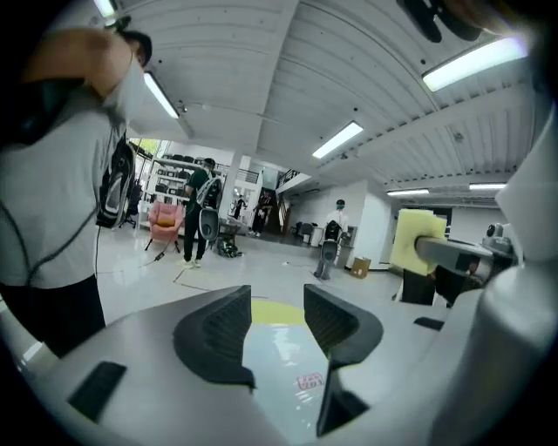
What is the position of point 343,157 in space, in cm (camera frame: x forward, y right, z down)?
(226.6, 126.7, -127.0)

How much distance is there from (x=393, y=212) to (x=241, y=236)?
504.8cm

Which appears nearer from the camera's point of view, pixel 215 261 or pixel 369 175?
pixel 215 261

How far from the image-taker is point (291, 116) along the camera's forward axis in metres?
1.930

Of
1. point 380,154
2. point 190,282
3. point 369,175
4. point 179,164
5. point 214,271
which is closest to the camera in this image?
point 190,282

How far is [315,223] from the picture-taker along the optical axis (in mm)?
5181

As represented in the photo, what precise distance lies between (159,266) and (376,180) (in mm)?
5263

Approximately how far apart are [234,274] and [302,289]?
112.8cm

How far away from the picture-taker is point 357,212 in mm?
3444

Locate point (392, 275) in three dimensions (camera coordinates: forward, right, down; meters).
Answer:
(3.341, 3.778, 1.782)

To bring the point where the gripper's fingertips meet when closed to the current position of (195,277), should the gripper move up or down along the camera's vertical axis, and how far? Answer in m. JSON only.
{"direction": "down", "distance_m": 0.709}

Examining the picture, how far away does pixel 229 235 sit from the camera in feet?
10.122

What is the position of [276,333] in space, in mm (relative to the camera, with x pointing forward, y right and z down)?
(265, -4, 273)

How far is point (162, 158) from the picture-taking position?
8.267 ft

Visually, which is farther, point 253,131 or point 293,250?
point 293,250

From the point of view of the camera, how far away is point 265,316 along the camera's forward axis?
386 millimetres

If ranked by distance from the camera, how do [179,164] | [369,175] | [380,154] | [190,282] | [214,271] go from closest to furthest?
1. [190,282]
2. [214,271]
3. [380,154]
4. [179,164]
5. [369,175]

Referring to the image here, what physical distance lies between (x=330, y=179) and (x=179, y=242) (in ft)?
14.973

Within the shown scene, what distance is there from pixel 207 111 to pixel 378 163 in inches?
153.54

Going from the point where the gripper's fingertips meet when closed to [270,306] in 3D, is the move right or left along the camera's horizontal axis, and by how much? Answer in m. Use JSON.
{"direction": "left", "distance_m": 0.037}

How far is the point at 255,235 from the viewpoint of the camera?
412.8cm

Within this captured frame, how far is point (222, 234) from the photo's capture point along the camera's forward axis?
10.060 feet

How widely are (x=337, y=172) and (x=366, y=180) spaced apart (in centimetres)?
88.6

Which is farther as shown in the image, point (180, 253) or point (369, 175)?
point (369, 175)

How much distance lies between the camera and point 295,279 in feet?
7.637

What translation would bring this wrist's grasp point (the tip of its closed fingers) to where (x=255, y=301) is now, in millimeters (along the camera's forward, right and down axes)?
(342, -97, 253)

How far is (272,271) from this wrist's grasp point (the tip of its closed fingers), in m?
2.523
